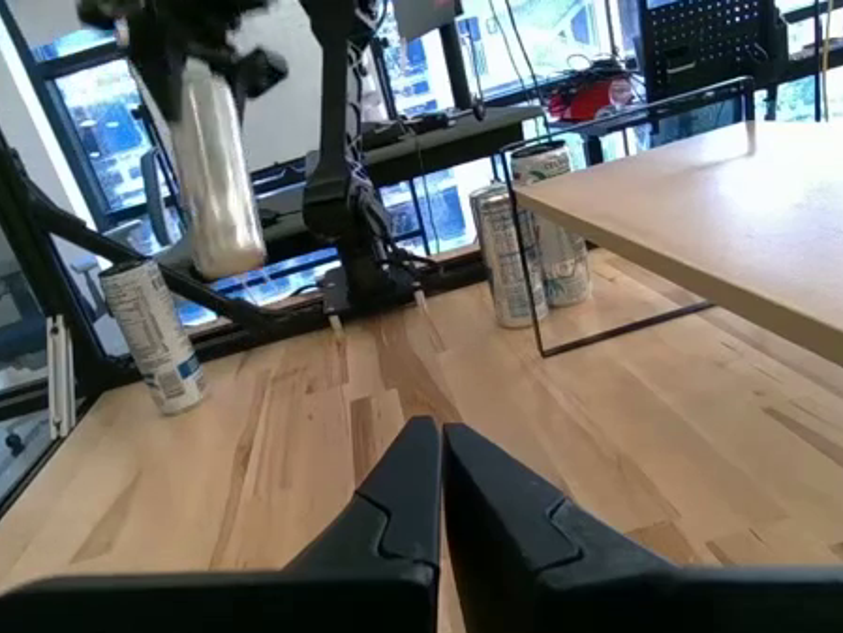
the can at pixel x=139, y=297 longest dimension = 15.9 cm.
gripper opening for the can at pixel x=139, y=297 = 5.3 cm.
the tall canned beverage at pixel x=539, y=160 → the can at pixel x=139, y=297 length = 40.2 cm.
